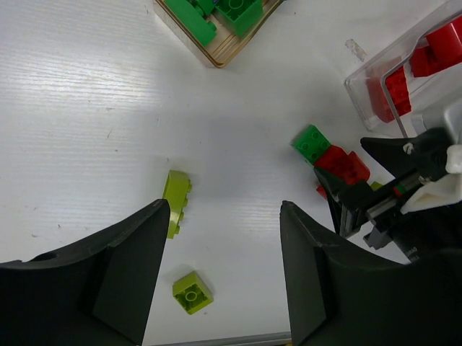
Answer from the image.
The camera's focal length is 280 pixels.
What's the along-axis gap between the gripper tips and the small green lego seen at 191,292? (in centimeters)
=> 2.1 cm.
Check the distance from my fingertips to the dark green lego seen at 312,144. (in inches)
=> 7.6 in.
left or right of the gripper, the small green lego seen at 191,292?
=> Left.
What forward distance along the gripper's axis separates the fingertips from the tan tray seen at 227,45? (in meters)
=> 0.194 m.
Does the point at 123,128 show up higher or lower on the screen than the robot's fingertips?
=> Higher.
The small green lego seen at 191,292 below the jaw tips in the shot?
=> Yes.
